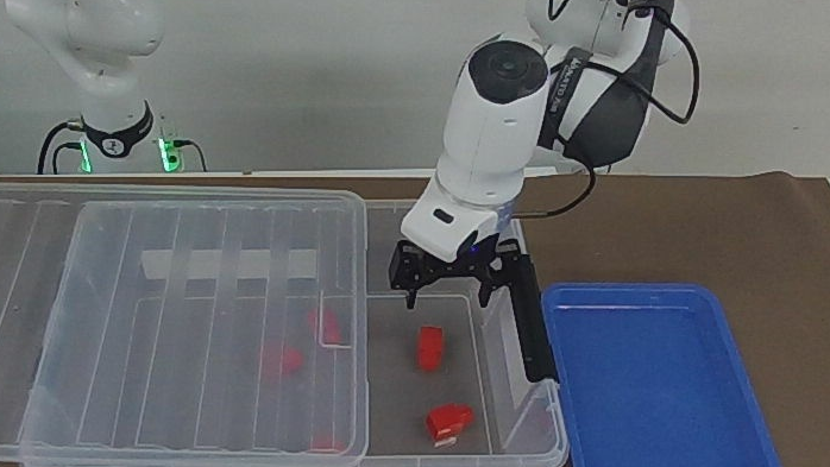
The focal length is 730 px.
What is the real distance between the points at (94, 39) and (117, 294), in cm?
47.6
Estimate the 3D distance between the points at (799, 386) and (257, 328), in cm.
76.3
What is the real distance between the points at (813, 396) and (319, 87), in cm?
129.8
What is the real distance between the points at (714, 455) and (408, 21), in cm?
119.4
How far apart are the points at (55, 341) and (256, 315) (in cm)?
22.9
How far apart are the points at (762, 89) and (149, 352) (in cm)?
181.5
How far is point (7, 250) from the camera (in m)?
0.906
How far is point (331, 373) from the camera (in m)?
0.814
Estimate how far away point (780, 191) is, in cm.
124.1
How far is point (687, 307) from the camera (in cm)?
108.1
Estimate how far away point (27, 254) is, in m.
0.900
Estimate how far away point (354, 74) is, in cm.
182.1
